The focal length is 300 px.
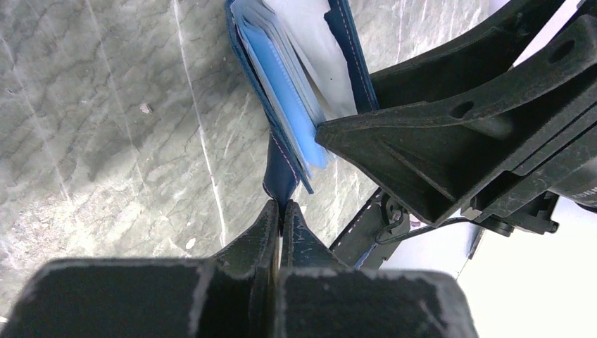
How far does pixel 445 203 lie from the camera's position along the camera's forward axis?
15.0 cm

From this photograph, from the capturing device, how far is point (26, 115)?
13.2cm

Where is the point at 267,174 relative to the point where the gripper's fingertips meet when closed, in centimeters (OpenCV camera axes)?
(-0.8, -1.6, -0.5)

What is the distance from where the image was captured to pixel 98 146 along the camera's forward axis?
155mm

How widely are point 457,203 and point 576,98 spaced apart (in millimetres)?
61

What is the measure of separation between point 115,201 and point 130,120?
46mm

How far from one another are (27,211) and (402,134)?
181 millimetres

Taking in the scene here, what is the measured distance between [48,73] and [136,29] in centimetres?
4.4

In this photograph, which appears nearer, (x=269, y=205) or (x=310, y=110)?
(x=269, y=205)

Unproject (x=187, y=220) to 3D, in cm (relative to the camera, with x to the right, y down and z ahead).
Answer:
(-7.3, 3.3, 20.1)

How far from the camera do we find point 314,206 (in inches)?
11.46

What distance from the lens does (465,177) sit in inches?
5.42

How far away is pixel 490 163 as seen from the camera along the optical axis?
124mm

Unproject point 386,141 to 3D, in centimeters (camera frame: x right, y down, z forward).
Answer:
(4.4, -1.5, 14.9)

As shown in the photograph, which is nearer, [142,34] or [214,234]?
[142,34]

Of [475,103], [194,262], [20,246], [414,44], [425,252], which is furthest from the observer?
[425,252]

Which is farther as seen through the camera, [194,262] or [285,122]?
[285,122]

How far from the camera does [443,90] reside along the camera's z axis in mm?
169

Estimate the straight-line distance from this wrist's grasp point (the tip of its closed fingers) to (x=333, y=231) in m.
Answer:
0.187

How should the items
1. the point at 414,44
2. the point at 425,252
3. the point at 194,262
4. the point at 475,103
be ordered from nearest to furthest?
the point at 194,262 < the point at 475,103 < the point at 414,44 < the point at 425,252

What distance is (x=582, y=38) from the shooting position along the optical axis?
85 millimetres

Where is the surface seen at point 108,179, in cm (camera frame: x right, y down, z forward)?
(-10.2, 0.4, 16.1)

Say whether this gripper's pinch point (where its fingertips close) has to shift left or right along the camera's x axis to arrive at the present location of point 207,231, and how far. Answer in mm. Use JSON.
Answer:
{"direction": "left", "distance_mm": 58}

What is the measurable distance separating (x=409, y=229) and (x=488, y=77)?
0.335 meters

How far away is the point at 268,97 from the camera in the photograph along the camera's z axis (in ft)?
0.484

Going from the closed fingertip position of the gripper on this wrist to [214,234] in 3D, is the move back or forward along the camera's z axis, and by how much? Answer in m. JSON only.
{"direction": "forward", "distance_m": 0.071}

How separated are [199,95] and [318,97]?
2.85 inches
